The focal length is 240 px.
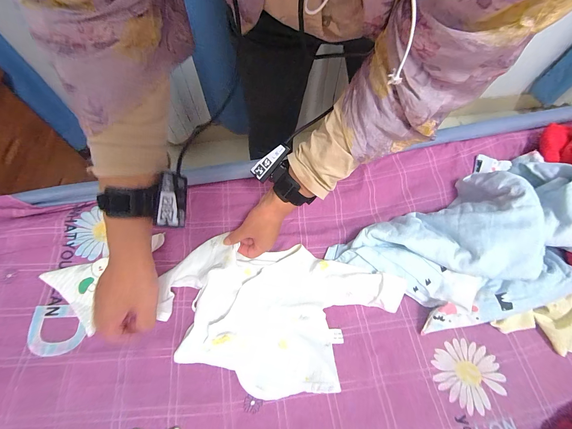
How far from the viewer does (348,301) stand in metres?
0.423

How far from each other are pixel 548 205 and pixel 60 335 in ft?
2.757

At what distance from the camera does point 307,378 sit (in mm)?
368

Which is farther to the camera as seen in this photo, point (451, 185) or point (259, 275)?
point (451, 185)

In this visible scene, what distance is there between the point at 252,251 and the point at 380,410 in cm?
31.1

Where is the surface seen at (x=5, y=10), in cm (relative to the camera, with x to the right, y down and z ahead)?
(-72.2, -52.5, 62.6)

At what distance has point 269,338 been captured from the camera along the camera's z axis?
1.291 feet

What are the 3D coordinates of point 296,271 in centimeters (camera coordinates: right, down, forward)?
(1.9, 10.3, 44.2)

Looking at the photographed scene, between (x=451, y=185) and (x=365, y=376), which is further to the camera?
(x=451, y=185)

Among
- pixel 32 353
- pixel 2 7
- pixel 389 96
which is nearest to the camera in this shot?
pixel 389 96

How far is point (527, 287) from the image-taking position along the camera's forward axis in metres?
0.388

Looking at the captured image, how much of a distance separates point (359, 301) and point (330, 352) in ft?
0.314

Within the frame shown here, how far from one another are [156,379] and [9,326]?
0.912ft

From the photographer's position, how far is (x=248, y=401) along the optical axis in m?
0.363

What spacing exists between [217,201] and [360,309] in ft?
1.120

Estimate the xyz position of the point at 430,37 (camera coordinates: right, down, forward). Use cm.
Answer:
(11.7, -14.3, 19.8)

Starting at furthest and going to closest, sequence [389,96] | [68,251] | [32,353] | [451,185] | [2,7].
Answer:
[2,7] → [451,185] → [68,251] → [32,353] → [389,96]

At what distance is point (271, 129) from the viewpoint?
0.609 metres

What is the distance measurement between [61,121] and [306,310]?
3.703 feet

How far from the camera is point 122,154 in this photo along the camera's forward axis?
27.2 cm

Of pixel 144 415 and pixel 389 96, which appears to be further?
pixel 144 415

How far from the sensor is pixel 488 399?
36.8cm

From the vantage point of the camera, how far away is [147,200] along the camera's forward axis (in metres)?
0.298
